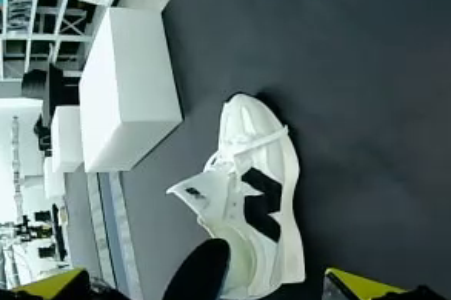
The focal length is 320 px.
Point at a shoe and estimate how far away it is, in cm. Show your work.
Position in the image: (240, 197)
Edges: (219, 143), (290, 282)
Apparent size = √((290 − 219)² + (282 − 143)²) = 156 px
Actual size ≈ 21.0 cm
Depth = focal length × actual size ÷ apparent size = 320 × 21.0 ÷ 156 = 43.1 cm
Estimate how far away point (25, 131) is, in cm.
430.2
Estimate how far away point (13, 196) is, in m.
4.14
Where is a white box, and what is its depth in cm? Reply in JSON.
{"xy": [128, 97], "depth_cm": 63.1}
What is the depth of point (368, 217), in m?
0.33
